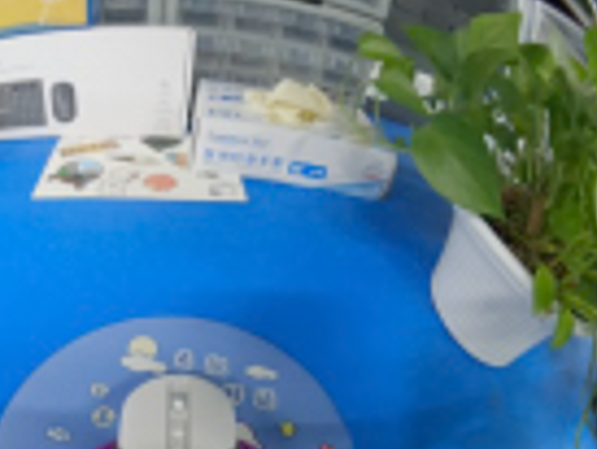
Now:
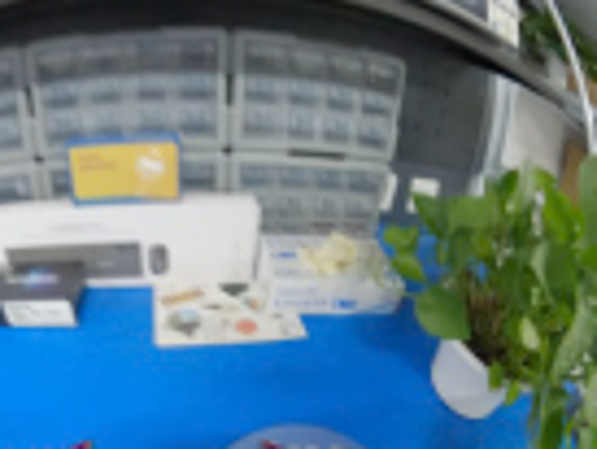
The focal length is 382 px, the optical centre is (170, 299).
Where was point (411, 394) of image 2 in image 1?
[399, 308]
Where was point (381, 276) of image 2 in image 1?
[365, 143]
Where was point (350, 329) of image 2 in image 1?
[315, 205]
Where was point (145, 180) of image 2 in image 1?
[49, 4]
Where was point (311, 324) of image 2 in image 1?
[256, 190]
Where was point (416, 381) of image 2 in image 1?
[407, 291]
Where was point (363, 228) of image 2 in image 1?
[347, 96]
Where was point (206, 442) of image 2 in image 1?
[52, 328]
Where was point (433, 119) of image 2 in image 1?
[442, 13]
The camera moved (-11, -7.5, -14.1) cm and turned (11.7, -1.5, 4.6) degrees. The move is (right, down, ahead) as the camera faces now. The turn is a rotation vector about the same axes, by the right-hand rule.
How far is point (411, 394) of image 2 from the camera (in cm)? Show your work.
Match in image 1: (399, 308)
Lens distortion: too large to triangulate
Estimated depth ≈ 41.1 cm
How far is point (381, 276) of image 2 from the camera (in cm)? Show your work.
Match in image 1: (365, 143)
Lens distortion: too large to triangulate
Estimated depth ≈ 49.8 cm
